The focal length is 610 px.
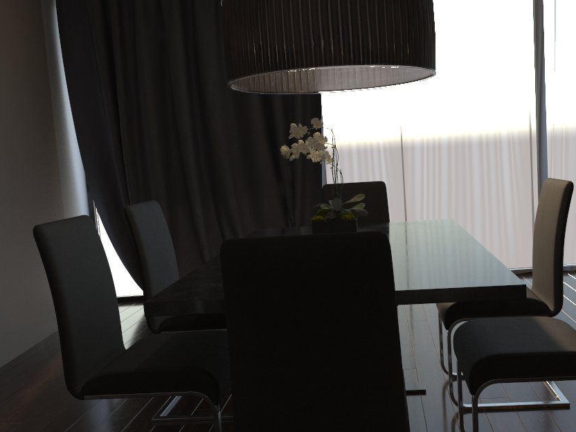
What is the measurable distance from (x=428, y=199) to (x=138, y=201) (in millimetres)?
2356

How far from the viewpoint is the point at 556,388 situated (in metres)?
2.67

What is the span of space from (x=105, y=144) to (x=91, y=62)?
64 centimetres

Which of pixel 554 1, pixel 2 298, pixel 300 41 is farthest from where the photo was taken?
pixel 554 1

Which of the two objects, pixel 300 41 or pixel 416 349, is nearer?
pixel 300 41

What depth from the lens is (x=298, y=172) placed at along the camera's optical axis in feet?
16.0

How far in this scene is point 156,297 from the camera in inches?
69.9

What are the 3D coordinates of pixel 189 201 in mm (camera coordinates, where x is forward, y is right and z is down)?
(4934, -774, -112)

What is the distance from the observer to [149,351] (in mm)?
2184

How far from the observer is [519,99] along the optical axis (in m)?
4.95

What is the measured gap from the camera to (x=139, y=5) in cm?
479

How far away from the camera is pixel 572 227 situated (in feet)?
16.4

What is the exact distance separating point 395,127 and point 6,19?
288 centimetres

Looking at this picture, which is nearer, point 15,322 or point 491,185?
point 15,322

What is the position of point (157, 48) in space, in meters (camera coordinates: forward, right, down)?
(4.88, -1.01, -1.30)

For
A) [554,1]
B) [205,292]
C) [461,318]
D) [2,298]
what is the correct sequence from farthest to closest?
[554,1] > [2,298] > [461,318] > [205,292]

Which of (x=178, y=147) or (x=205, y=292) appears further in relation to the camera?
(x=178, y=147)

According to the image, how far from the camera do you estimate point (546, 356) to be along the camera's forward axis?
1802mm

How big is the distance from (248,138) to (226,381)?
3.08m

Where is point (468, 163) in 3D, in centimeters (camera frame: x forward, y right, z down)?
(503, 152, -44)

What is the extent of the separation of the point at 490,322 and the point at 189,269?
313cm

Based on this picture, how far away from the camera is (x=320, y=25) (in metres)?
1.96

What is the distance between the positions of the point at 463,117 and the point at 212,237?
2287 millimetres
